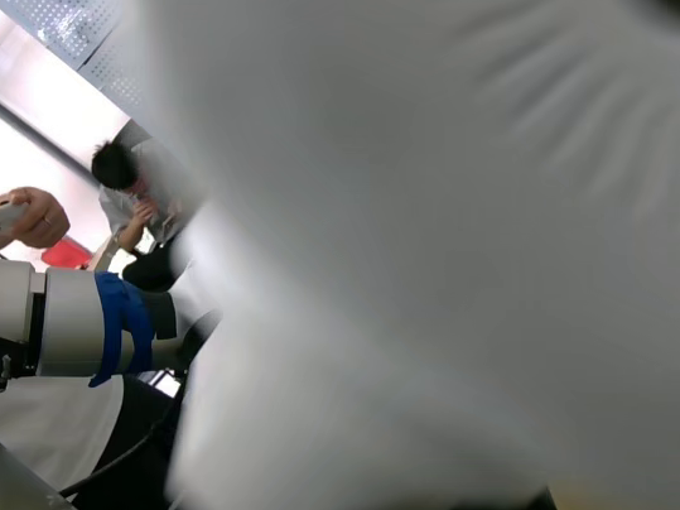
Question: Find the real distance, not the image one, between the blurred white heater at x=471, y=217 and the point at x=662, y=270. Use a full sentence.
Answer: The vector from the blurred white heater at x=471, y=217 to the point at x=662, y=270 has a length of 44 mm.

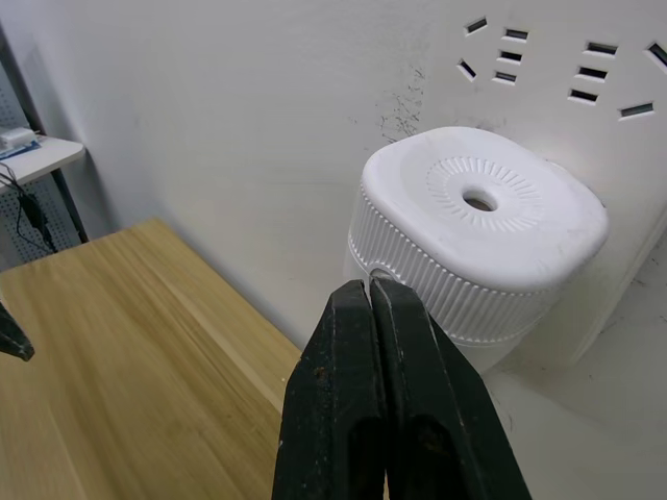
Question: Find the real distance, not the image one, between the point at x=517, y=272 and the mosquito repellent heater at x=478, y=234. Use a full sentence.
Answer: The vector from the point at x=517, y=272 to the mosquito repellent heater at x=478, y=234 has a length of 13 mm.

